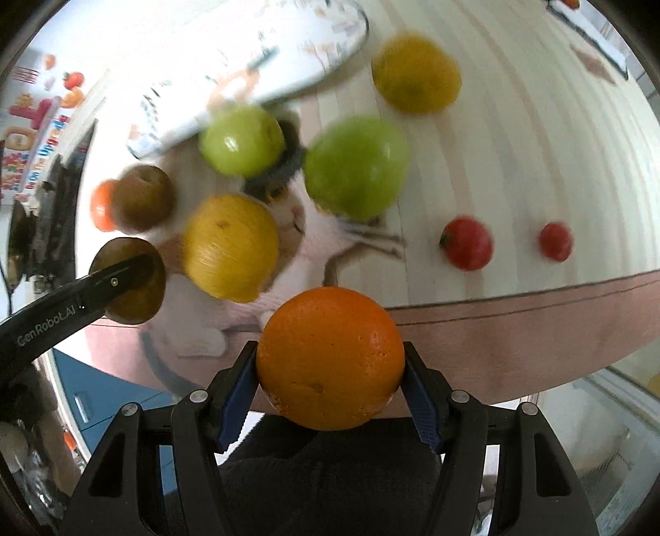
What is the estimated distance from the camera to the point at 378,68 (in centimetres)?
10.6

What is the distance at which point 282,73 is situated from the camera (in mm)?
159

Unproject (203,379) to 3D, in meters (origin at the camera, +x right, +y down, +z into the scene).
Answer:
(-0.114, 0.090, 0.201)

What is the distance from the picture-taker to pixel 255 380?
98mm

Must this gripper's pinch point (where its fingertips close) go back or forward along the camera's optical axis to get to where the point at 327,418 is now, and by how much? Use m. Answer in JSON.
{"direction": "back", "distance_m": 0.048}

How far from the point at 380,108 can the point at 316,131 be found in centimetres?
4.9

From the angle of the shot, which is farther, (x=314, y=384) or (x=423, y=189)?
(x=423, y=189)

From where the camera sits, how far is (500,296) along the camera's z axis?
0.134m

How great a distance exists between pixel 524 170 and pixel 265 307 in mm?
208

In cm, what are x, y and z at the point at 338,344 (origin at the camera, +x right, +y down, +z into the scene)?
(0.3, 2.2, 8.4)

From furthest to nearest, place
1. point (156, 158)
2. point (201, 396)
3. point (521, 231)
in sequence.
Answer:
point (156, 158) > point (521, 231) > point (201, 396)

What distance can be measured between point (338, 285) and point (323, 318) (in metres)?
0.073

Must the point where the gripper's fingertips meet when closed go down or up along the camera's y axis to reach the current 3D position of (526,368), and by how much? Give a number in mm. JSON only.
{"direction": "down", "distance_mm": 24}

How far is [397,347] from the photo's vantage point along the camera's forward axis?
0.294ft

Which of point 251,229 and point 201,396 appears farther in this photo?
point 251,229

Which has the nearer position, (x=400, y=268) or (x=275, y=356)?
(x=275, y=356)

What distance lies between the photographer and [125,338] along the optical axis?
24.0cm

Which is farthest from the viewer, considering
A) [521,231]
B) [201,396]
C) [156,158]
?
[156,158]

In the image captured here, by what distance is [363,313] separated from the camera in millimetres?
92

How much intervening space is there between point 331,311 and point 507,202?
13.4 centimetres

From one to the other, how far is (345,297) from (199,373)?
0.180 metres

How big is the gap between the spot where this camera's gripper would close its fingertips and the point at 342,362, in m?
0.048

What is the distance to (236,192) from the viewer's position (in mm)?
181

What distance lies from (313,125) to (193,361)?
0.729 feet

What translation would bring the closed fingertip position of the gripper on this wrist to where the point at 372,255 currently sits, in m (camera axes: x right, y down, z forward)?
(0.026, -0.052, 0.026)

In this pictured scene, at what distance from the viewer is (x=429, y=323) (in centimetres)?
14.8

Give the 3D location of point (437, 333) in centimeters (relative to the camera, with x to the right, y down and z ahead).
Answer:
(6.8, 3.3, 14.7)
